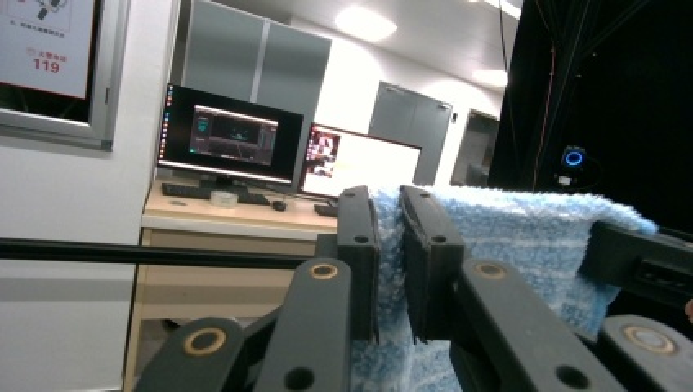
Work out how far the fluffy towel seen at <497, 237> is from point <172, 138>. [meters] Just the number. -> 1.61
How far does the camera sit from the fluffy towel seen at <497, 237>? [meters] Just the number. -> 0.14
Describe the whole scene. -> A dark grey gripper reaches into the view in front of a fluffy light blue cloth hanging over a support. Behind it, two monitors with keyboards and a mouse sit on a light wooden desk in a room with white walls and grey cabinets. The right side is mostly black, with a glowing blue ring light standing out.
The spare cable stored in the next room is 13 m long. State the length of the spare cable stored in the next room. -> 13 m
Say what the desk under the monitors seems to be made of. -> It seems to be made of light-coloured wood or a wood-look board.
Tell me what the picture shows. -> The picture shows a dark gripper by a fluffy blue cloth, with a desk and two computer monitors in the background.
Say whether point <172, 138> is located less than 0.8 meters from the camera that shot this. Write 1 for yes and 0 for no. -> 0
